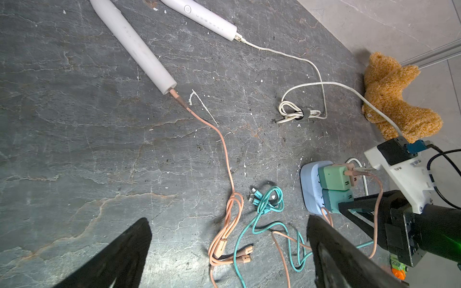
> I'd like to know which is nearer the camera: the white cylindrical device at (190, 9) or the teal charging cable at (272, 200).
white cylindrical device
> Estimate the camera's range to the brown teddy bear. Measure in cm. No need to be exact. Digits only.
50
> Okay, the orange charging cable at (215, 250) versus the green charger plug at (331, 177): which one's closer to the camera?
orange charging cable
